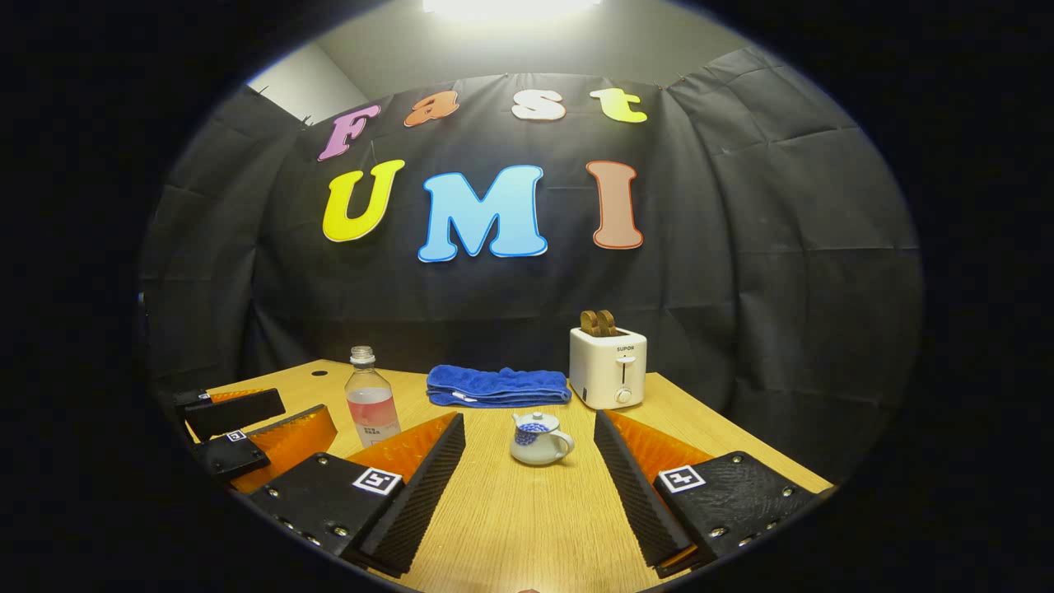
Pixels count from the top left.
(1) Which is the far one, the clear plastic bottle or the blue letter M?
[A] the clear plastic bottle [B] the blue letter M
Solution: [B]
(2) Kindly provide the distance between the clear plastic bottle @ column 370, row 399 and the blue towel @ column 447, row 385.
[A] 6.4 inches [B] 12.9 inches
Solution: [B]
